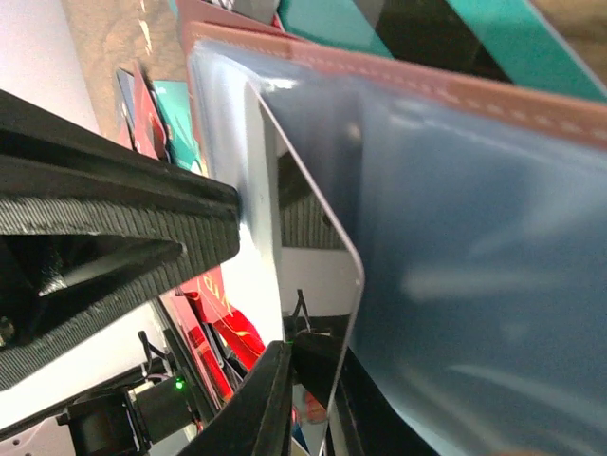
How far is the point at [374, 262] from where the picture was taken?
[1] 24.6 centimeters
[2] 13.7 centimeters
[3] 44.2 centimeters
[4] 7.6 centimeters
4
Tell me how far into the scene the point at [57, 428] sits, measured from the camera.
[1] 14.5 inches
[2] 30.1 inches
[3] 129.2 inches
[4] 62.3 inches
1
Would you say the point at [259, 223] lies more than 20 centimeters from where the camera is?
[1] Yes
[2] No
2
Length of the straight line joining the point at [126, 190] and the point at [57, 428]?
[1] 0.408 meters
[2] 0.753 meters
1
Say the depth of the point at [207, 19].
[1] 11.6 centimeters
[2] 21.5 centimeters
1
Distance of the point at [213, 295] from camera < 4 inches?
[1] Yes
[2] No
2
